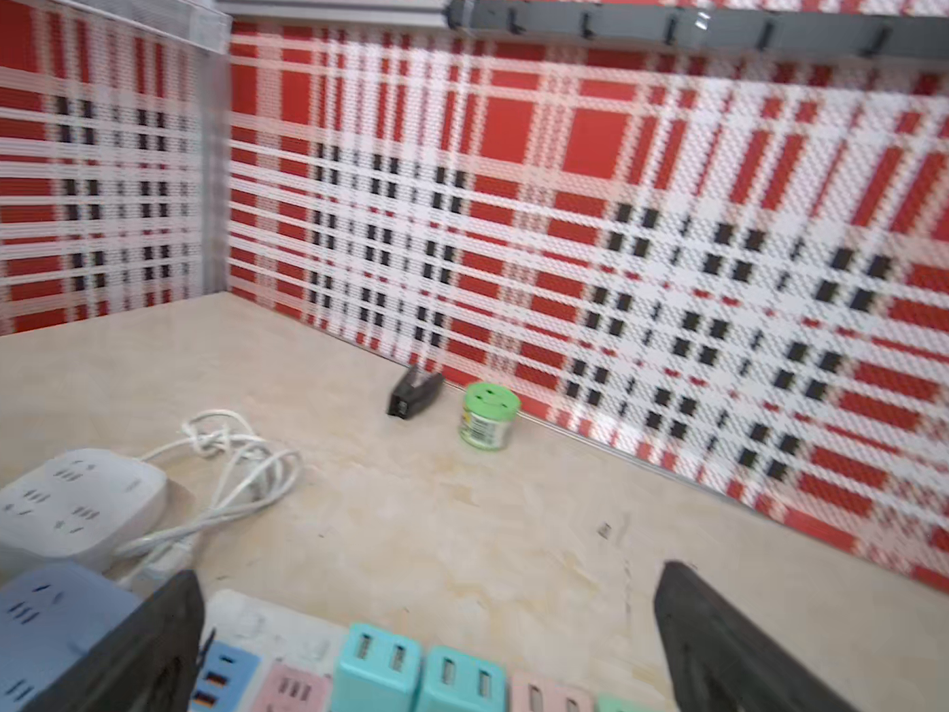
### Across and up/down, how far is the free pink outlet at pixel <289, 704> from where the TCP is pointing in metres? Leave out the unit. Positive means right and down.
[-0.068, 0.183]

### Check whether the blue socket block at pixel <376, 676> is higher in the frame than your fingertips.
no

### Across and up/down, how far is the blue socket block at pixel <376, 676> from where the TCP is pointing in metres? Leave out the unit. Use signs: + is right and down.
[-0.020, 0.144]

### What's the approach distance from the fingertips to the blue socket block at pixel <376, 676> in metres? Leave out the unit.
0.064

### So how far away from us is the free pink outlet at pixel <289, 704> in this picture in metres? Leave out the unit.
0.240

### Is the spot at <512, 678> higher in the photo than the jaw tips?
no

